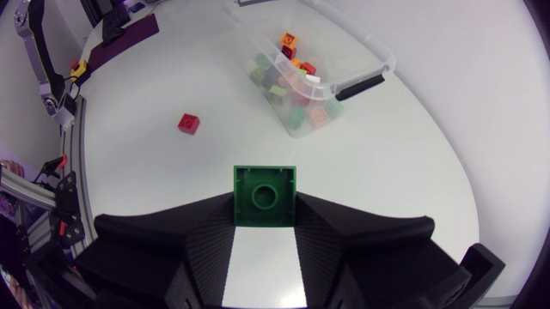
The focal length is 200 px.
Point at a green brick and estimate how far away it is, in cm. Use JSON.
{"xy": [264, 193], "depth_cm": 10.0}
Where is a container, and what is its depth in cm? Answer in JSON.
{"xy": [350, 58], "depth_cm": 31.8}
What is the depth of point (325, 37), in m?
0.349
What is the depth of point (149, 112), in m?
0.389
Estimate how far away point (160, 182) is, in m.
0.323
